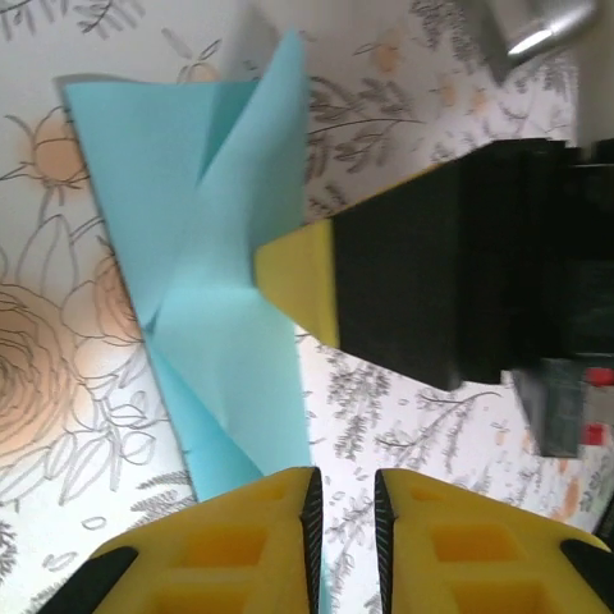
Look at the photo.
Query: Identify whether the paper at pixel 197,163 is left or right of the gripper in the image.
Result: left
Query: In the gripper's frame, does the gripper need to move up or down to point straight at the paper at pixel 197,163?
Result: up
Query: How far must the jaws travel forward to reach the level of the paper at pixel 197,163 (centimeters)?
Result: roughly 7.9 cm
